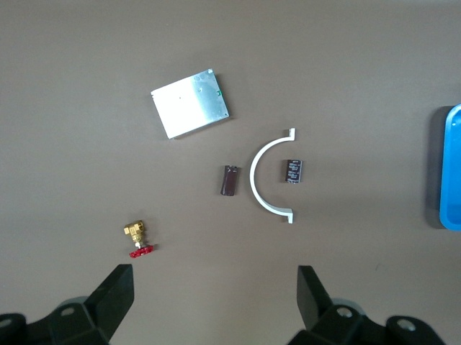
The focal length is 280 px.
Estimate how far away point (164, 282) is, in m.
0.641
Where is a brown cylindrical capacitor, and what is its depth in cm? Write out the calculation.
Pixel: (231, 172)
Opposite edges: (227, 196), (232, 166)
Size in pixels = sqrt((232 - 227)^2 + (196 - 166)^2) = 30 px
Physical size: about 6.4 cm
Depth = focal length * physical size / size in pixels = 280 * 6.4 / 30 = 59.7 cm
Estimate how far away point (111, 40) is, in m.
0.575
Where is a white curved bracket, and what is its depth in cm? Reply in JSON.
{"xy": [287, 212], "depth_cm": 59.1}
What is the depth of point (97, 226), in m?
0.626
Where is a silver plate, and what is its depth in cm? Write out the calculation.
Pixel: (189, 103)
Opposite edges: (160, 115), (221, 92)
Size in pixels = sqrt((221 - 160)^2 + (115 - 92)^2) = 65 px
Physical size: about 13.0 cm
Depth = focal length * physical size / size in pixels = 280 * 13.0 / 65 = 56.0 cm
